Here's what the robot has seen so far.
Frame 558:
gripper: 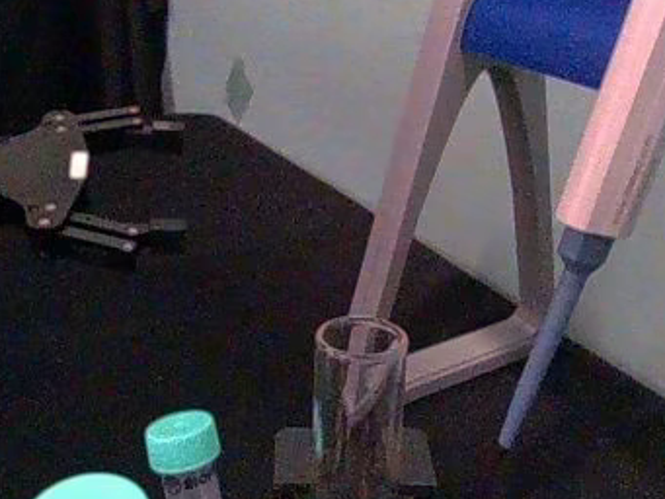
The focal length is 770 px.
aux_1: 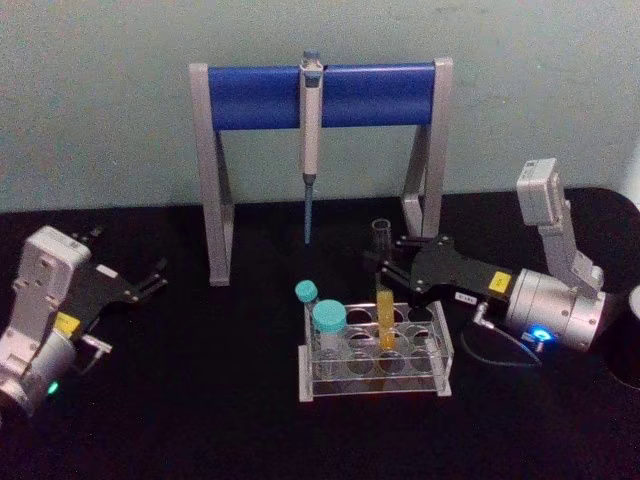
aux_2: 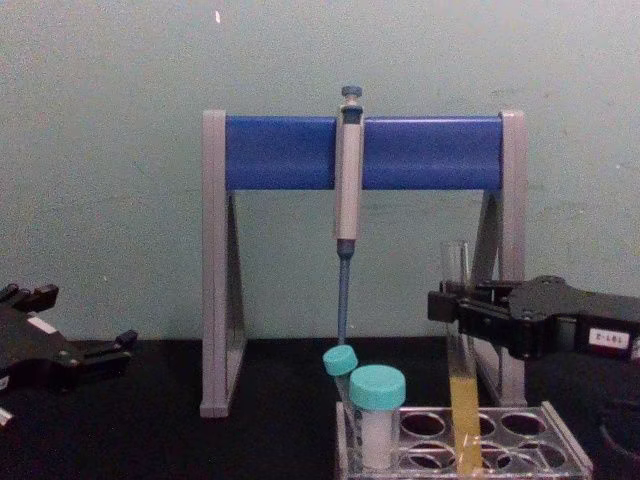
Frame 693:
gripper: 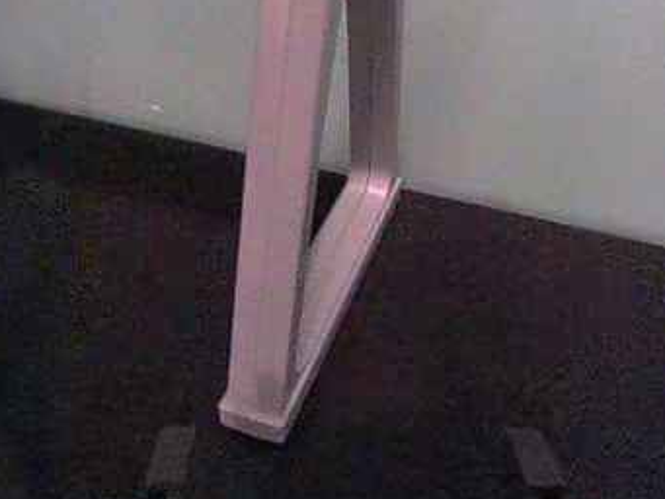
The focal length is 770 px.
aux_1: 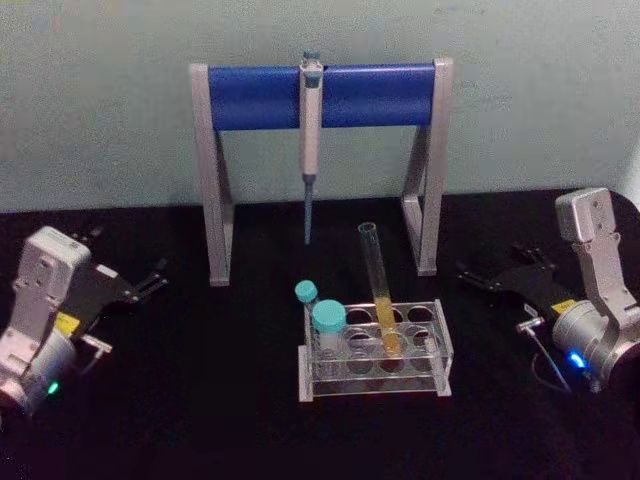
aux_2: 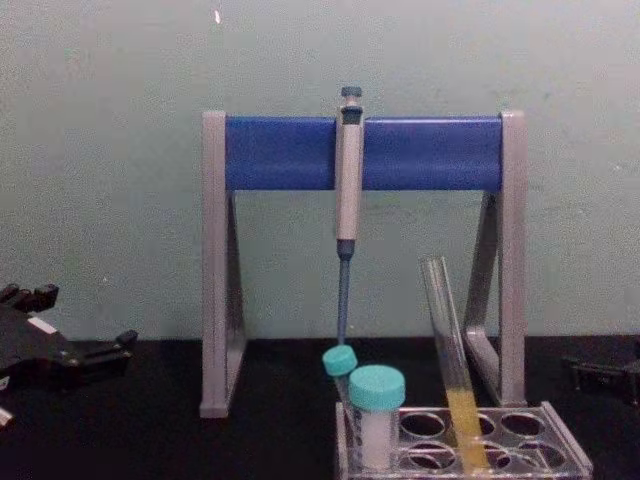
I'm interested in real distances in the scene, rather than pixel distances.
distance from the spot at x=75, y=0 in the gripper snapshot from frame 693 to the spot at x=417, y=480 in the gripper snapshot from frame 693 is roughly 12.1 in
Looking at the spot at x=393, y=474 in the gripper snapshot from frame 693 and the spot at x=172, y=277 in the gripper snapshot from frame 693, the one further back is the spot at x=172, y=277 in the gripper snapshot from frame 693.
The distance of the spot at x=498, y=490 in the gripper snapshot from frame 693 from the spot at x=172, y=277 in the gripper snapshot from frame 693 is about 6.5 in.
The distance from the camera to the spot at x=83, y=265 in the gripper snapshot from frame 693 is 13.6 in.
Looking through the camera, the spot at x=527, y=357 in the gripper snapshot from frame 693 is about 12.5 in away.
